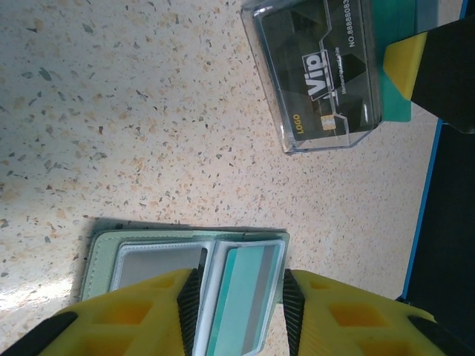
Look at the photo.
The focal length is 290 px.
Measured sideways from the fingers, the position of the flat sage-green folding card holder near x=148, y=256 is 4.7 cm to the left.
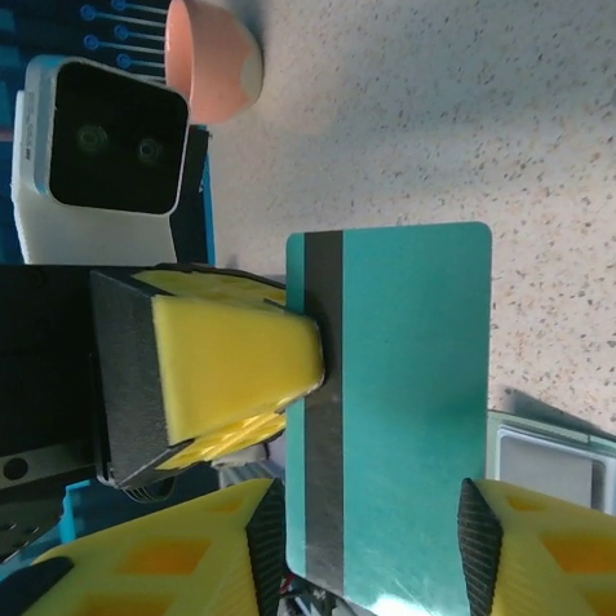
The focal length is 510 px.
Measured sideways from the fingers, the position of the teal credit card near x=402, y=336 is 0.6 cm to the right.
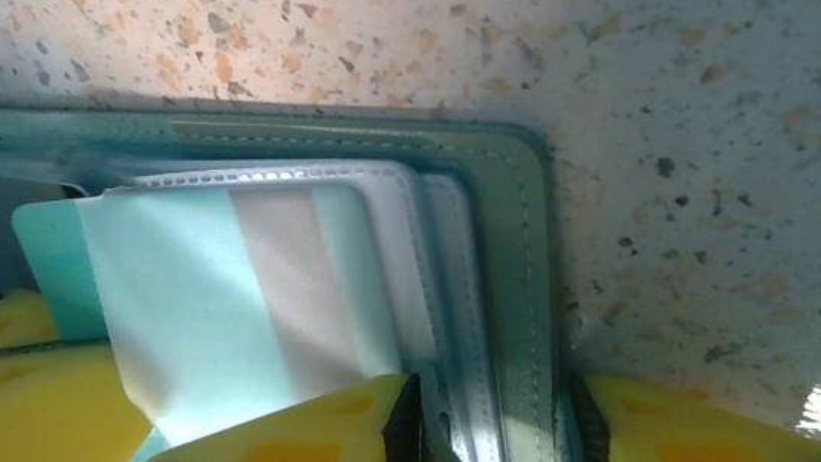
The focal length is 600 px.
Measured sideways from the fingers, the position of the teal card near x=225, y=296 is 4.1 cm to the left.
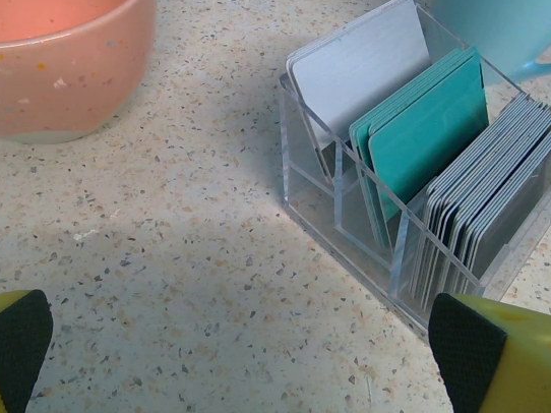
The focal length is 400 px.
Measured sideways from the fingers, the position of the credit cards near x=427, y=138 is 7.5 cm to the right.
